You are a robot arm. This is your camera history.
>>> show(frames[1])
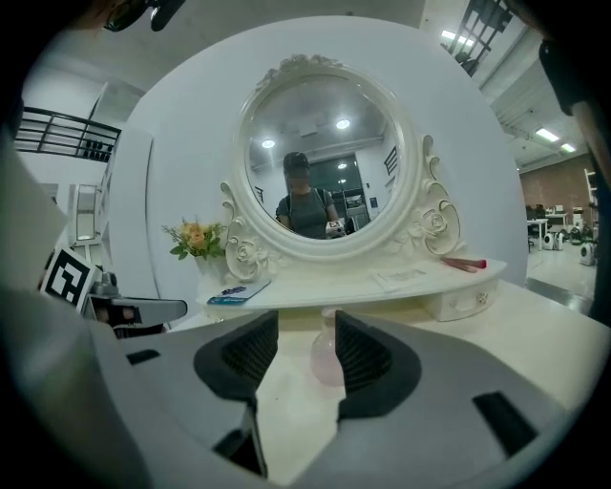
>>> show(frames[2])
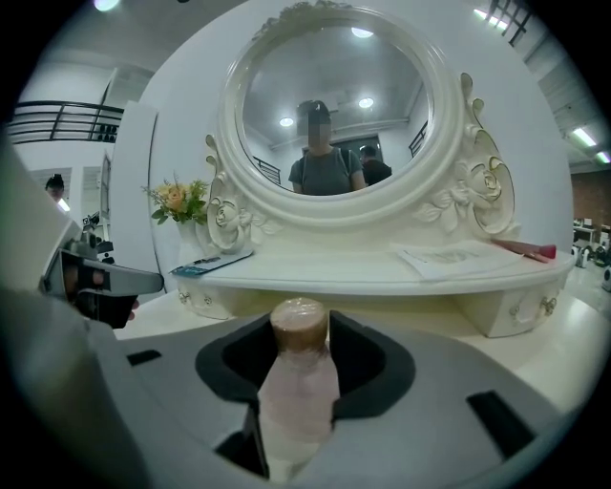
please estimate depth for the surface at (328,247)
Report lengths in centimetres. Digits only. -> 24.1
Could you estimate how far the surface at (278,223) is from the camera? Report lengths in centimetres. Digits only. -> 26.8
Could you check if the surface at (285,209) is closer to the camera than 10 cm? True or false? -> False.
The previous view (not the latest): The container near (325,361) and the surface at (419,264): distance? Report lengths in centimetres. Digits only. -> 29.2
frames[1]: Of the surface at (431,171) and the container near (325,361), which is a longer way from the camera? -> surface at (431,171)
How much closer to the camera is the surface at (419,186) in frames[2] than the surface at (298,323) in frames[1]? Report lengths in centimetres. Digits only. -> 15.5
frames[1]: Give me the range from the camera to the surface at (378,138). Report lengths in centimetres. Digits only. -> 31.8
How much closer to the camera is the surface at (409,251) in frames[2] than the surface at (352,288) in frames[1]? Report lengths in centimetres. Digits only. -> 8.2
